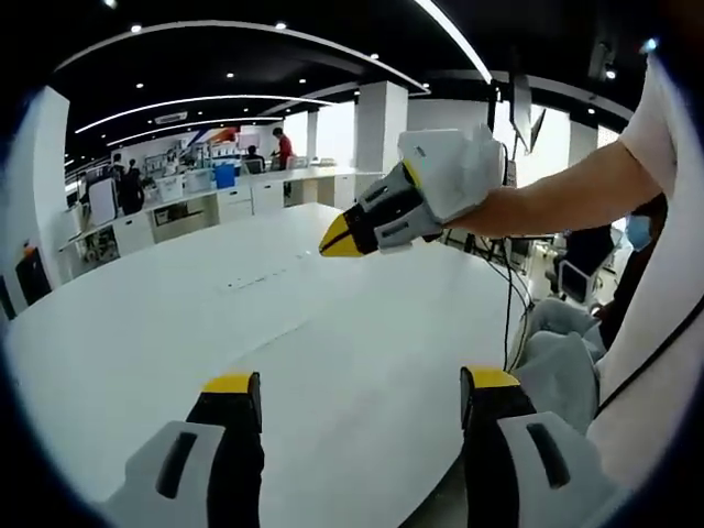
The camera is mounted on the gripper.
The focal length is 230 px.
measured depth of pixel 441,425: 259 mm
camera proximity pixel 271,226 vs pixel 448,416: pixel 448,416
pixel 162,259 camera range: 632 mm
